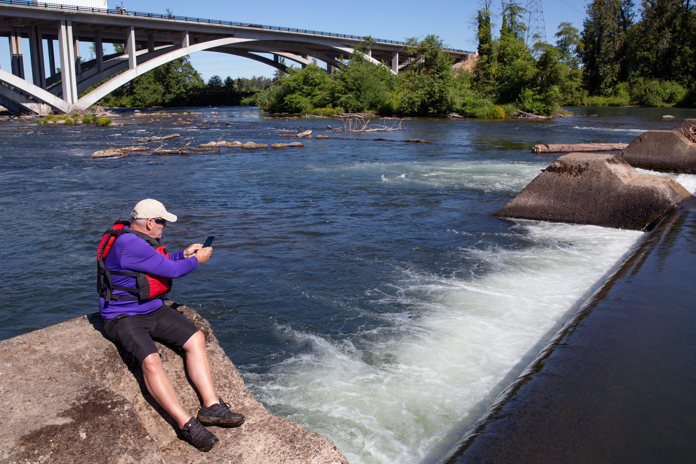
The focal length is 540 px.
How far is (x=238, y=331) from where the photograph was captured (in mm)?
5967

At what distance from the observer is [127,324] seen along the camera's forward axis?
138 inches

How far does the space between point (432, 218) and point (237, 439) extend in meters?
8.54

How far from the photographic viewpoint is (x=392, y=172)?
1792 centimetres

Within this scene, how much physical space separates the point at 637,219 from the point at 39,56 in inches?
2289

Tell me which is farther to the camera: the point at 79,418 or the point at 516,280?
the point at 516,280

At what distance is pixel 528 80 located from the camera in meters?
48.2

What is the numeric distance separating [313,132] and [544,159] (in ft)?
55.9

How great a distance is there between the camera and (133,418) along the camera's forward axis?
2.78 meters

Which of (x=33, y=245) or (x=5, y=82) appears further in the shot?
(x=5, y=82)

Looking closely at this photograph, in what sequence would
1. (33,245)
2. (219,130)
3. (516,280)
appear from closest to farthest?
(516,280) < (33,245) < (219,130)

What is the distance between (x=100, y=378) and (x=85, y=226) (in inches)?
309

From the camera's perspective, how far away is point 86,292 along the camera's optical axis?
6931 millimetres

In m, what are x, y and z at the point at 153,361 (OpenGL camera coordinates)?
(-1.22, -0.81, -3.31)

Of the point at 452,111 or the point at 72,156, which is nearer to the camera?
the point at 72,156

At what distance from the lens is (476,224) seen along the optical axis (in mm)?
10684

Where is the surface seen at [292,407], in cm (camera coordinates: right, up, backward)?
(-47, -149, -456)

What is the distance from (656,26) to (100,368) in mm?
79719

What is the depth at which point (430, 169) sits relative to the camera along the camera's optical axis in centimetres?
1823

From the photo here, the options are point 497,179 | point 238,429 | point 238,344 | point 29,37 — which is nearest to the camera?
point 238,429

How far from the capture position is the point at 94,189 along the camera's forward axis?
1444cm

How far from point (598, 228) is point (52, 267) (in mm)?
9253

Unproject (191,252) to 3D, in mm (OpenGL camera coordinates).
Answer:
(-1204, -158, -4075)
